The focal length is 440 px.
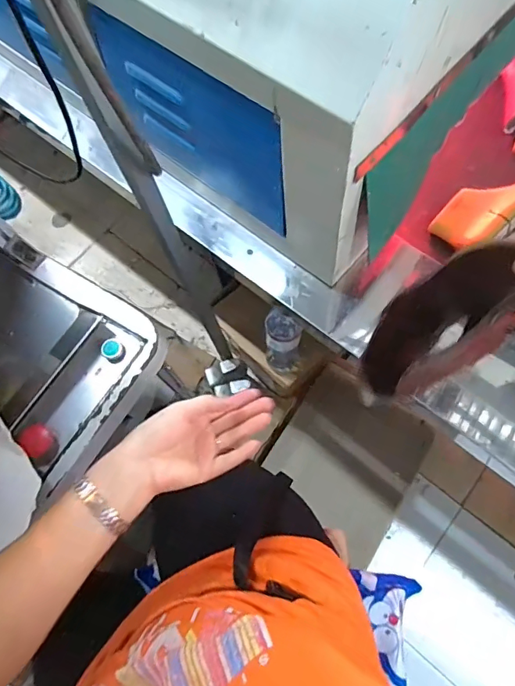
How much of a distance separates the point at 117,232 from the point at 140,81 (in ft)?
3.590

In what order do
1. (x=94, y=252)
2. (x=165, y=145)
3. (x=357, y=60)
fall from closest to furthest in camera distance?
(x=357, y=60)
(x=165, y=145)
(x=94, y=252)

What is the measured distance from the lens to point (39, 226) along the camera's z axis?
1797mm

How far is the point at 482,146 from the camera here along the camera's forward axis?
0.873 metres

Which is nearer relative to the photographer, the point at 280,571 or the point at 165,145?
the point at 280,571

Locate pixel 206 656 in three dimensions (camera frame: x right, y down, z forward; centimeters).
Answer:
(-3.3, 20.1, 29.0)

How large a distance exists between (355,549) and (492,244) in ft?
3.679

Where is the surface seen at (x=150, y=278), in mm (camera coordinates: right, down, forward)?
(-385, -234, 1629)

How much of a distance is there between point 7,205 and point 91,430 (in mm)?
739

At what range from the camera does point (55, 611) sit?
1.200 feet

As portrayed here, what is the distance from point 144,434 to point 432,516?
1189 mm

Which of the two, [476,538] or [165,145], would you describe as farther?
[476,538]

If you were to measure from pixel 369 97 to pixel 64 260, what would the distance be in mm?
1621

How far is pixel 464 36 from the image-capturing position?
0.506m

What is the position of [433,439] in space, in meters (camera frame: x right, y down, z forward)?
(0.545, 0.297, 1.344)

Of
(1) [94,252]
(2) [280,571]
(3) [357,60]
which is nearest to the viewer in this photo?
(3) [357,60]

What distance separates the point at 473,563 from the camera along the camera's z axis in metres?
1.257

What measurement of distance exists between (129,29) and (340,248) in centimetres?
42.7

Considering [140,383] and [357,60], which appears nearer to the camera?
[357,60]

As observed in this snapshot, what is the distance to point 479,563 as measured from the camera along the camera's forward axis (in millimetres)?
1254

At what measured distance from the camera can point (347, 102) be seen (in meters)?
0.434

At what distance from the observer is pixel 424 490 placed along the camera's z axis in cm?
133.2

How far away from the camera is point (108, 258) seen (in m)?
1.771
